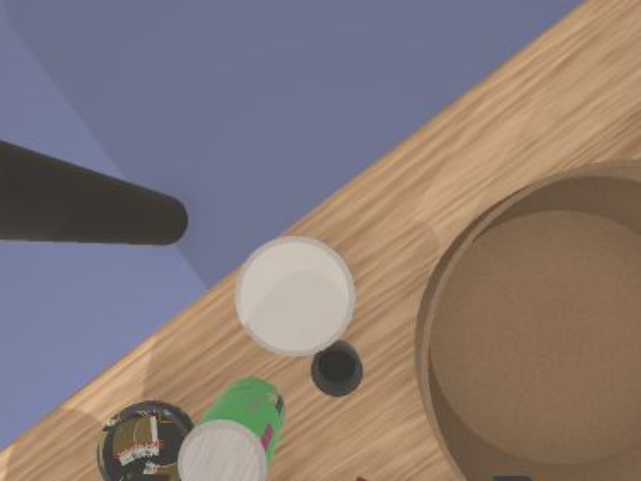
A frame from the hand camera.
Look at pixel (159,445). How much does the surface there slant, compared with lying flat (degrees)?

Approx. 0°.

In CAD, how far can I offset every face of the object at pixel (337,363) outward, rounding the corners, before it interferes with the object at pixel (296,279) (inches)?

Approx. 0.3 inches.

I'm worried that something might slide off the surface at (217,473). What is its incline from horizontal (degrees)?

Approx. 0°.

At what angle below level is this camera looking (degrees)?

Approx. 88°.

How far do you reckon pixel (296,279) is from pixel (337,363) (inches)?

Approx. 5.0 inches.

